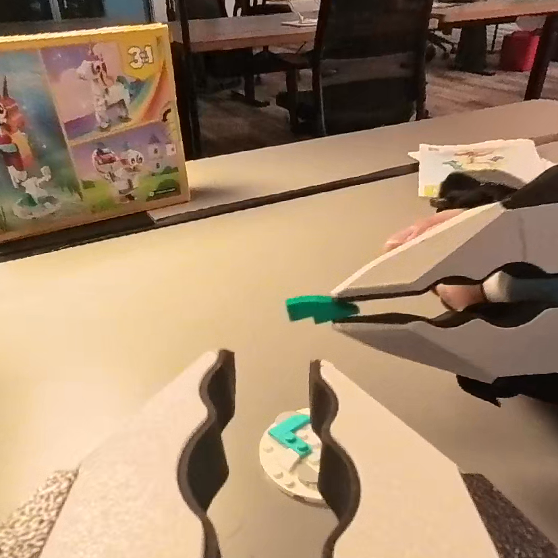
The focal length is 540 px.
Input: What's the camera's distance to the surface at [32, 314]?
Output: 38.2 centimetres
Input: If I'm looking through this camera, how far away is the surface at [188, 459]?
Output: 9.2 centimetres
Input: Which of the surface at [234, 256] and the surface at [366, 517] is the camera farther from?
Output: the surface at [234, 256]
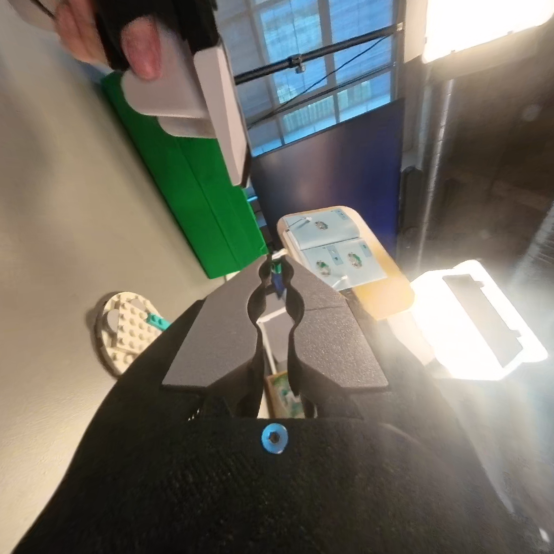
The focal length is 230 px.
Input: What's the camera's distance to the surface at [173, 324]?
Output: 8.5 centimetres
Input: If I'm looking through this camera, how far away is the surface at [66, 234]?
Output: 13.5 centimetres
Input: Which of the surface at [276, 361] and the surface at [121, 67] is the camera farther from?
Output: the surface at [276, 361]
